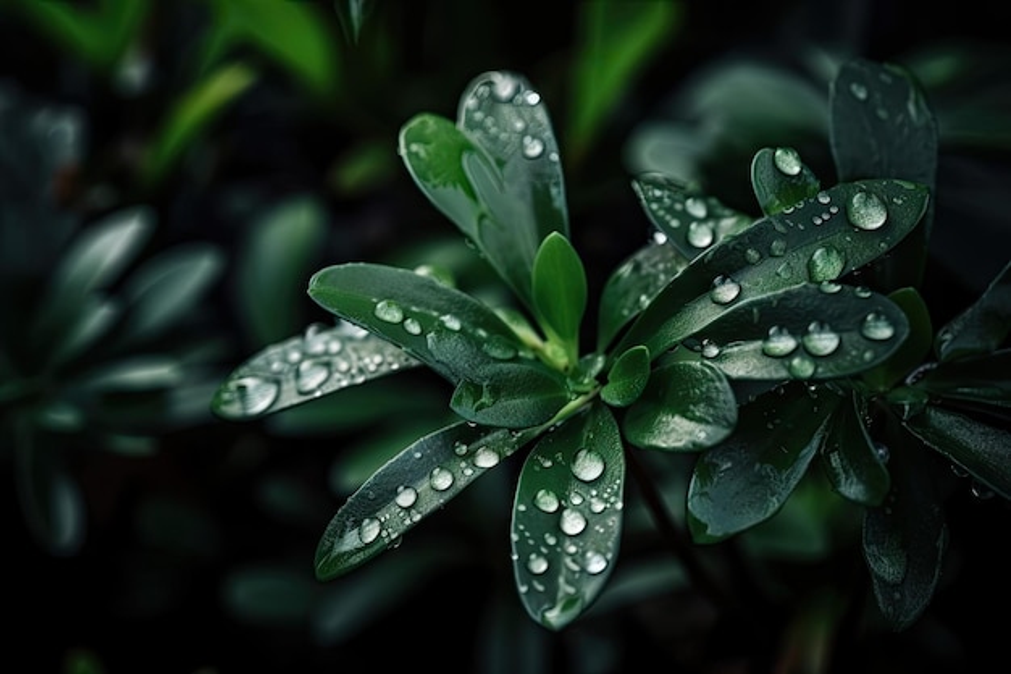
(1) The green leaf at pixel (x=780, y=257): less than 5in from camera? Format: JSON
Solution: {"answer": false}
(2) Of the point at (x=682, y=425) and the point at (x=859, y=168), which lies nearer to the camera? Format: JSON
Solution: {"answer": "point at (x=682, y=425)"}
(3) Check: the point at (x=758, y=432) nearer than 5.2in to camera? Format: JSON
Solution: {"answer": false}
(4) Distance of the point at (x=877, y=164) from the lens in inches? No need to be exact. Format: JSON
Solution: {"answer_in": 9}
